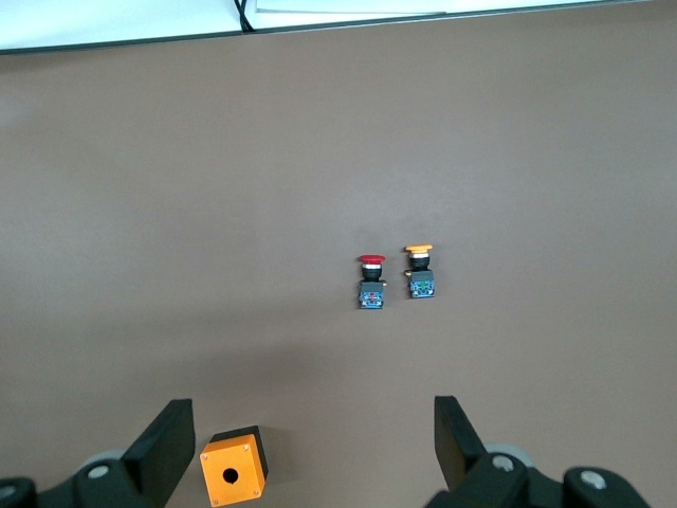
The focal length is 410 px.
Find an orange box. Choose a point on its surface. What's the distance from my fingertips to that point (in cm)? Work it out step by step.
Where the fingertips would meet: at (313, 404), depth ≈ 16.4 cm
Orange box: at (234, 459), depth ≈ 56.6 cm
Ahead = object depth − fingertip depth = 56.6 − 16.4 = 40.2 cm
Right of the fingertips ≈ -13.7 cm
Down from the fingertips ≈ 22.4 cm
Total distance = √(ahead² + right² + down²) = √(40.2² + (-13.7)² + 22.4²) = 48.0 cm
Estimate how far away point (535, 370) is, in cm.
62.4
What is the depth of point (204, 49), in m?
0.616
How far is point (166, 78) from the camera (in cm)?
61.7
